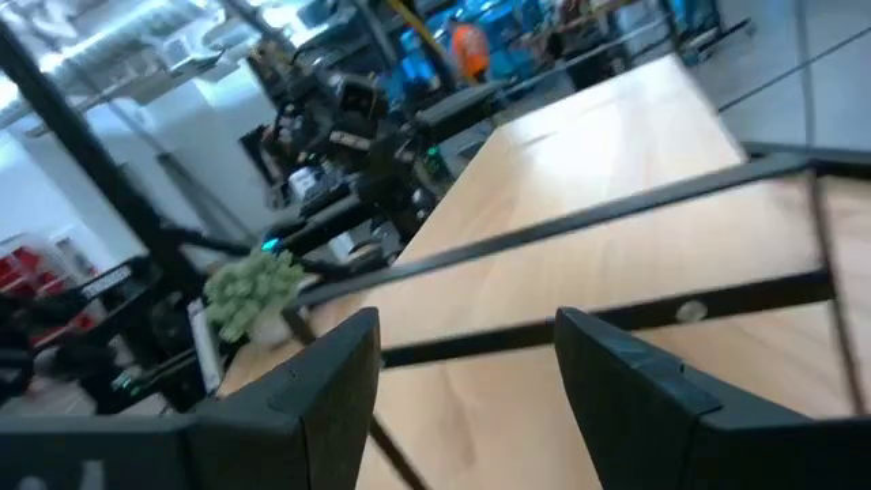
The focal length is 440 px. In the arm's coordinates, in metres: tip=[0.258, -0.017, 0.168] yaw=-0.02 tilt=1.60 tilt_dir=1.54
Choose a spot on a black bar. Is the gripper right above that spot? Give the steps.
Black bar: at (796, 290)
Where the gripper would land: (535, 438)
Gap right in the picture ≈ 0.085 m
Gap up in the picture ≈ 0.018 m
Picture right, in the arm's axes = (cos(yaw), sin(yaw)) = (cos(-0.02), sin(-0.02)) = (1.000, -0.020)
Picture up, in the arm's axes = (-sin(yaw), cos(yaw)) = (0.020, 1.000)
Move = gap right × picture right + gap up × picture up = 0.085 × (1.000, -0.020) + 0.018 × (0.020, 1.000) = (0.085, 0.016) m
Target = tip + move = (0.258, -0.017) + (0.085, 0.016) = (0.343, -0.001) m
Length of the move = √(0.085² + 0.016²) = 0.086 m
Lined up (within 0.02 m)? 0.086 ≥ 0.02, so no
